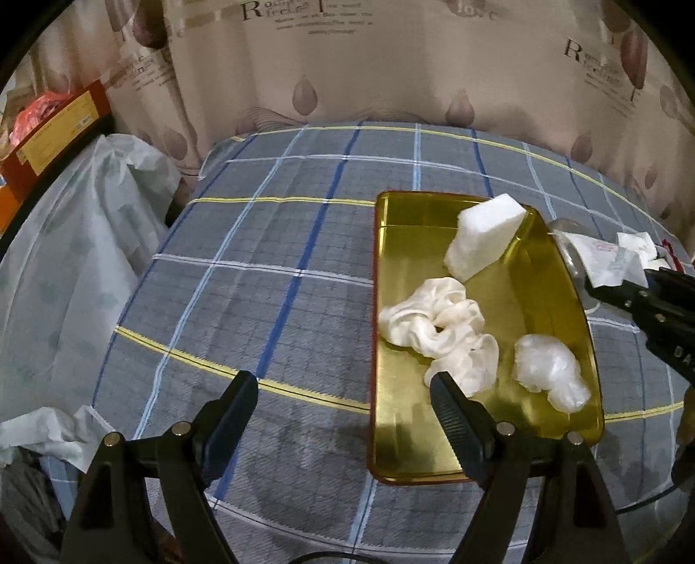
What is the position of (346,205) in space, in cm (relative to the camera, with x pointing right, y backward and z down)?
(0.5, -29.7, -10.9)

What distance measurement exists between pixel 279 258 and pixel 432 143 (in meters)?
0.32

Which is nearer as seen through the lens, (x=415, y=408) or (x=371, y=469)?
(x=371, y=469)

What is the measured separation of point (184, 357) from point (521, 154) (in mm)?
574

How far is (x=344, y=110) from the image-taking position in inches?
16.12

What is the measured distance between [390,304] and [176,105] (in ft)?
1.67

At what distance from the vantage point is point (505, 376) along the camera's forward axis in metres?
0.18

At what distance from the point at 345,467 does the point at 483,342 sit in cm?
13.5

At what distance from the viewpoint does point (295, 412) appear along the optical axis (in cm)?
18.5

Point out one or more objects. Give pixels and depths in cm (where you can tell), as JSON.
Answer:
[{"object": "crumpled clear plastic wad", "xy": [548, 373]}, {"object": "plaid bedcover", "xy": [261, 268], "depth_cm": 25.9}, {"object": "tray", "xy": [423, 437], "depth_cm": 16.7}, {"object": "cream scrunchie", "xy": [439, 323], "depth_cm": 19.1}, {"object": "white sponge block", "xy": [482, 236], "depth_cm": 18.0}]

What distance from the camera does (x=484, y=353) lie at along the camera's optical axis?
171 mm

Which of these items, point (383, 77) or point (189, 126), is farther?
point (189, 126)

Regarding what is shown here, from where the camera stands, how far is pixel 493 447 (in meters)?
0.06

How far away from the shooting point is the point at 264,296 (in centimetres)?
24.1

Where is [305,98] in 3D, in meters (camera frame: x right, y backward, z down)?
(-0.071, -0.397, -0.381)

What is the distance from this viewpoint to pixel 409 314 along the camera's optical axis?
7.25 inches

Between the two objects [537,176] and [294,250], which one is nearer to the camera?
[294,250]

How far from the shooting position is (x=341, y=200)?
30.4 cm
